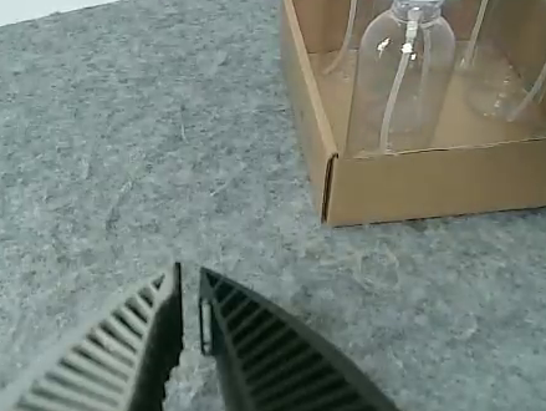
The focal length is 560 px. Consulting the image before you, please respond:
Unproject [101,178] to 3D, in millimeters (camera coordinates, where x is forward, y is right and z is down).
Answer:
(350, -109, -17)

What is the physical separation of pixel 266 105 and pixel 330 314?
175 mm

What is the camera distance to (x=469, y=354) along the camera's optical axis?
0.873 ft

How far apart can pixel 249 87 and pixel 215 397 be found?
238 mm

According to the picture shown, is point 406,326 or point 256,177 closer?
point 406,326

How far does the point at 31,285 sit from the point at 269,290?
12.7 centimetres

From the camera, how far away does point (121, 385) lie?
0.09 meters

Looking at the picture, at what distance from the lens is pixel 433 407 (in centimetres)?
24.9

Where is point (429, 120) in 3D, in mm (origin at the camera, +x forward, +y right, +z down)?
(309, 85, -46)

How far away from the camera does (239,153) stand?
36.4cm

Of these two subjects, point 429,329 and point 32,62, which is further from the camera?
point 32,62

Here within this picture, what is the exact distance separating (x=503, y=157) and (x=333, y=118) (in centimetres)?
13.0

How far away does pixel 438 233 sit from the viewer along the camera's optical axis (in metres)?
0.31

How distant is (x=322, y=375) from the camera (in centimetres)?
9.5

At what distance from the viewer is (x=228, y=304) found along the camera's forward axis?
11.6 cm

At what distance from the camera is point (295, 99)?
0.38 metres

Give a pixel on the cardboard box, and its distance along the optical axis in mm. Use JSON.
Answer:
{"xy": [469, 181], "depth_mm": 301}

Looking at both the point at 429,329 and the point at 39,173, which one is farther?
the point at 39,173
